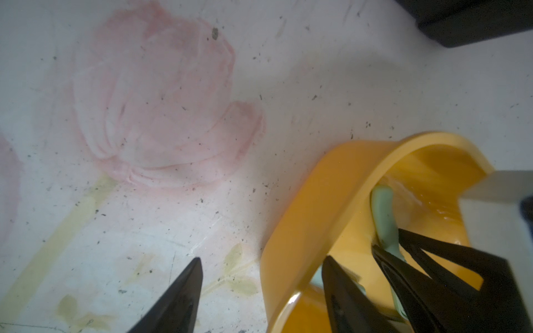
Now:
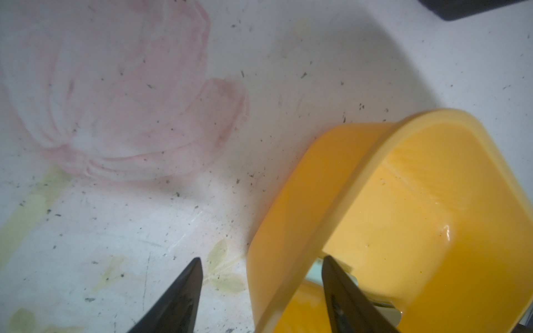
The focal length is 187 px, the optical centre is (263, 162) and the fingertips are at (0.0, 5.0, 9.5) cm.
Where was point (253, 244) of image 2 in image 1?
[266, 249]
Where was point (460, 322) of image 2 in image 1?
out of view
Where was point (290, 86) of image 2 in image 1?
[302, 107]
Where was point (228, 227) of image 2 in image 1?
[244, 232]
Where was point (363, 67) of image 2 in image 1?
[369, 90]
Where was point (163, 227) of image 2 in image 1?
[187, 229]
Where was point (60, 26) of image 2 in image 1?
[119, 62]
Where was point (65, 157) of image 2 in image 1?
[113, 166]
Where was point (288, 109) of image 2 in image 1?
[300, 127]
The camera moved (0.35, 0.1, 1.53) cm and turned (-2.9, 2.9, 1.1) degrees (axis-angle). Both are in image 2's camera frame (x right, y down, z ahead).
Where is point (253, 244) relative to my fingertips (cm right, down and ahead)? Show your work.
Match in image 1: (266, 249)
Lens distortion: small
Corrected for the turn = (266, 249) rotated by (2.9, -2.9, -1.1) degrees = (258, 238)
Shift in y = 238 - 244 = -6 px, too small to triangulate
Depth by eye: about 13.7 cm
Right of the camera: about -0.7 cm
Down from the camera: about 5.7 cm
From the fingertips = (right, down, depth) - fingertips = (-0.7, 5.7, 13.7) - (0.0, 5.0, 9.5) = (-0.7, 0.7, 4.2) cm
Is that point where the fingertips would close? no
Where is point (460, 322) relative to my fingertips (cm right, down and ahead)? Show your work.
Match in image 1: out of view, so can't triangulate
Depth by eye: about 18.4 cm
Right of the camera: about 19.5 cm
Down from the camera: about 14.8 cm
From the fingertips = (right, down, depth) - fingertips = (19.5, 14.8, 18.4) - (0.0, 5.0, 9.5) = (19.5, 9.8, 8.9) cm
Is that point where the fingertips would close? no
